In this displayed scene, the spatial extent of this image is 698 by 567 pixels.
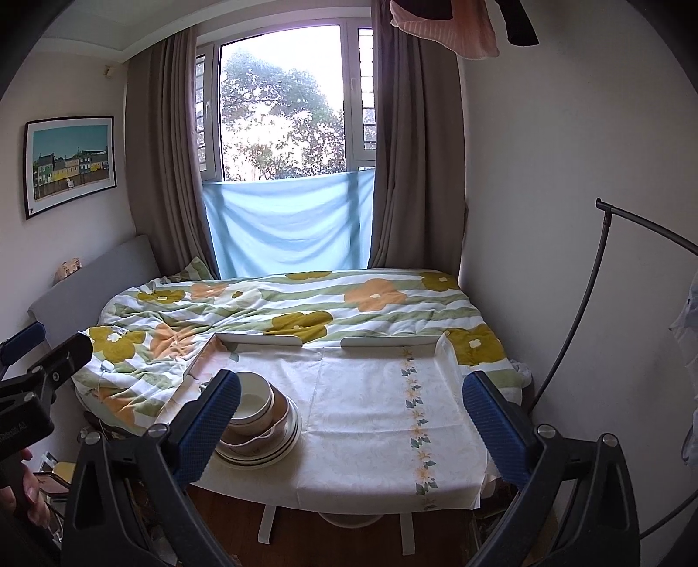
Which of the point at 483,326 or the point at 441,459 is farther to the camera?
the point at 483,326

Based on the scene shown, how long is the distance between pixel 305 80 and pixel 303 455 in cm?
189.0

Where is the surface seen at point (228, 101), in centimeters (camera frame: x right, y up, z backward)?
(-81.0, 130.4, -129.0)

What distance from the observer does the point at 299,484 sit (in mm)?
353

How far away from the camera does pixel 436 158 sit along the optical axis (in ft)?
4.356

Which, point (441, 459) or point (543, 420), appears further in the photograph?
point (543, 420)

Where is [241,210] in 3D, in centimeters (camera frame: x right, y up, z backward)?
(-71.9, 58.0, -161.4)

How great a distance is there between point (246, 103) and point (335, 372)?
5.685ft

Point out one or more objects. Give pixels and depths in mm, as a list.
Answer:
- tabletop (371, 436): 444 mm

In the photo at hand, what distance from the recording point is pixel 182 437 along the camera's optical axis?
69 mm

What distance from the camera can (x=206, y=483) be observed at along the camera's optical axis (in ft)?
1.155

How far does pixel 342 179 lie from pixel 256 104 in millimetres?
794

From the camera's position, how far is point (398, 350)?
0.660m

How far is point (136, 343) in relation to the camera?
33.69 inches

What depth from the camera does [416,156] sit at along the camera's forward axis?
134.7 cm

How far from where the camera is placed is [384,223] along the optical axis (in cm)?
152.8

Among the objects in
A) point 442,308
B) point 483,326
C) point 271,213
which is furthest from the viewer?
point 271,213

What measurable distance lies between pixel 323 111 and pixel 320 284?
1.109m
